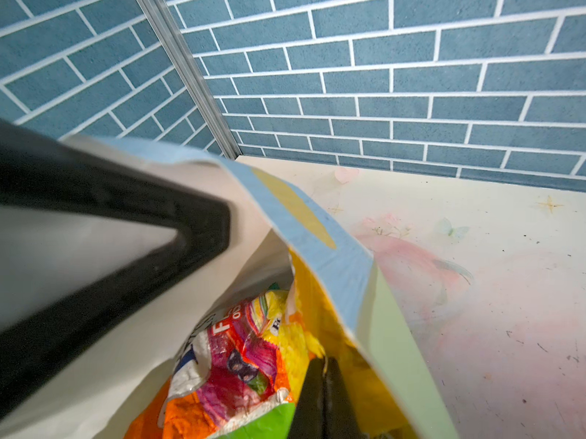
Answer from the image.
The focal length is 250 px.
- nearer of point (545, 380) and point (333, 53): point (545, 380)
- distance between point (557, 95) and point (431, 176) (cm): 18.7
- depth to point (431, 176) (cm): 43.8
